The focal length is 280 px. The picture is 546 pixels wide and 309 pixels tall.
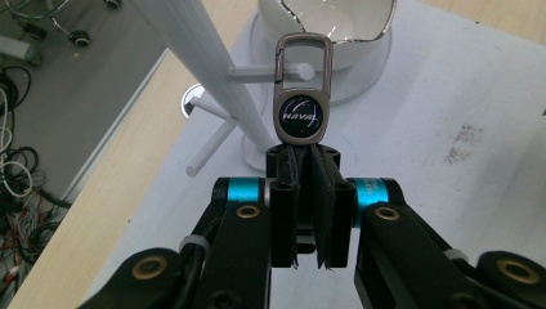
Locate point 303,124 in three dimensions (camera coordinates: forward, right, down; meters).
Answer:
(0.127, 0.014, -0.013)

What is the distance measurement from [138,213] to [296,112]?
0.271m

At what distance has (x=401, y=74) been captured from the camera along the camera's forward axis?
1.059 ft

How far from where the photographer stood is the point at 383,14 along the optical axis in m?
0.277

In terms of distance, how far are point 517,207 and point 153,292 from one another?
352mm

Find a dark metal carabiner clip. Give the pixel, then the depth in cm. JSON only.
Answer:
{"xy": [300, 97], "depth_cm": 12.4}

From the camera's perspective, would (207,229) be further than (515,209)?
No

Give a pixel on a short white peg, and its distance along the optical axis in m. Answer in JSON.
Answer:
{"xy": [269, 72], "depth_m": 0.148}

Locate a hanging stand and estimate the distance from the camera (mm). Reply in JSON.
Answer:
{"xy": [198, 58], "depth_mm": 133}

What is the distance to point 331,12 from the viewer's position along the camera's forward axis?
31.9 cm

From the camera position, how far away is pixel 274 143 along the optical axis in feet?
1.023

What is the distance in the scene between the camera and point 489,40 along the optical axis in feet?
1.043

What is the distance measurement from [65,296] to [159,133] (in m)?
0.213

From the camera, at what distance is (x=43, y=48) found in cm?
120.9

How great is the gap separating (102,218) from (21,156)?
1.110 meters

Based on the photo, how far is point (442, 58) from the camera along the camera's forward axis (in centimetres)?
32.1

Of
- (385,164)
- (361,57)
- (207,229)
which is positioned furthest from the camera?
(385,164)

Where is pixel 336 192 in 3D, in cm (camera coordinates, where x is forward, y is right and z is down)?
(8.1, 1.9, 1.1)

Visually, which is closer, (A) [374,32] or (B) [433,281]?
(B) [433,281]

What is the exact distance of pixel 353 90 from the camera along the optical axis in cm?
31.0
